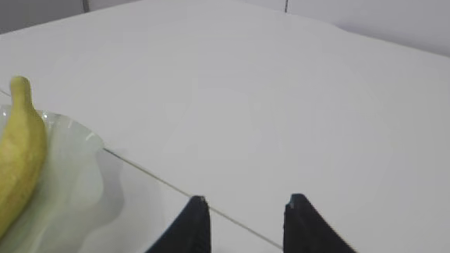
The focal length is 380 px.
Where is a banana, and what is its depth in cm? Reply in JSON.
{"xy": [18, 156], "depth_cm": 33.7}
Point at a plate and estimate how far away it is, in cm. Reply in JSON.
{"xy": [69, 203], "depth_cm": 32.2}
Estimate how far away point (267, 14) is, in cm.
91.2
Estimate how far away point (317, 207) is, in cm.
36.5
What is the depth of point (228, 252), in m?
0.315
